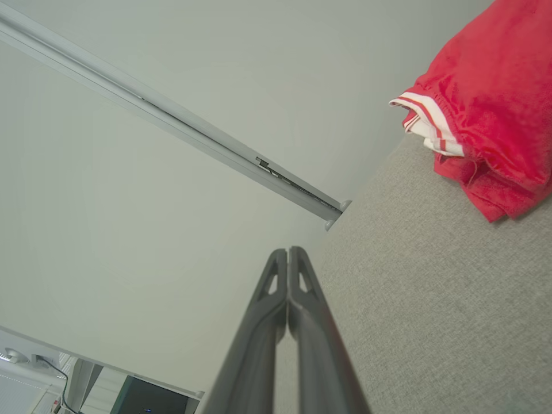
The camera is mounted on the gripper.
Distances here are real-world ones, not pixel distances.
The direct distance between the point at (291,46) and the point at (140,275) works out to 79 centimeters.
The point at (466,341) appears at a camera distance of 17 centimeters.
The photo places the point at (140,275) at a depth of 91 centimeters.
